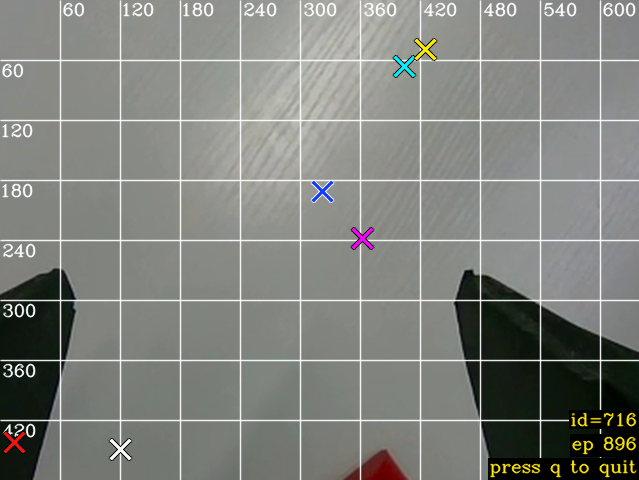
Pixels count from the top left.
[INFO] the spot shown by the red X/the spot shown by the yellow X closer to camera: the spot shown by the red X
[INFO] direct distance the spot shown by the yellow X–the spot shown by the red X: 12.0 inches
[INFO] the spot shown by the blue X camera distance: 14.1 inches
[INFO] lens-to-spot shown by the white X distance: 13.4 inches
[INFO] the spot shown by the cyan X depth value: 14.4 inches
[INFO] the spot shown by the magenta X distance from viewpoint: 14.2 inches
